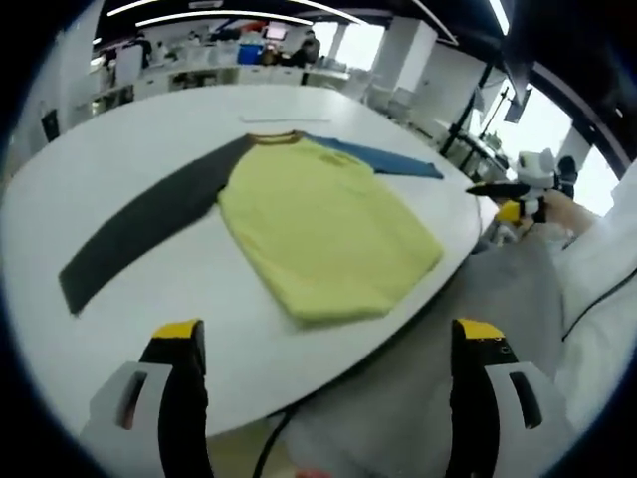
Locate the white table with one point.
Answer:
(119,149)

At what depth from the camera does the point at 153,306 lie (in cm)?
15.3

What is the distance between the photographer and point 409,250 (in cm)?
30.7

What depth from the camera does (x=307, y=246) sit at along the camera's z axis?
10.26 inches

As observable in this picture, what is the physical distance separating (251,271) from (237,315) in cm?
5.3

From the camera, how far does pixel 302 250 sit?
0.837 feet

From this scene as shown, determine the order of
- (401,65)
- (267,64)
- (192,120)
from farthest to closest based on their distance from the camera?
(401,65)
(267,64)
(192,120)

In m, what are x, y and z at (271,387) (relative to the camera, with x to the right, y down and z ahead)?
(-0.049, 0.136, 0.145)

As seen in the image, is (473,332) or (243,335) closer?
(473,332)

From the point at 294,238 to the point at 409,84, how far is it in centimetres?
481.1

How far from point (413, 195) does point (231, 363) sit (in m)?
0.449

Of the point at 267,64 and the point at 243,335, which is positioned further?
the point at 267,64

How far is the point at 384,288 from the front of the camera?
250mm

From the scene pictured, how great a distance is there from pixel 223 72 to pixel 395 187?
10.430 ft

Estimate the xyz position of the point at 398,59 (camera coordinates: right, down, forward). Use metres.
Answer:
(1.437, -3.491, 2.968)

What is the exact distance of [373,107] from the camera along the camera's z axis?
3001 millimetres

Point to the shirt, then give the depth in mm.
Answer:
[323,224], 295 mm

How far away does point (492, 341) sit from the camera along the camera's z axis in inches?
2.52

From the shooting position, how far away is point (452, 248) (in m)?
0.351
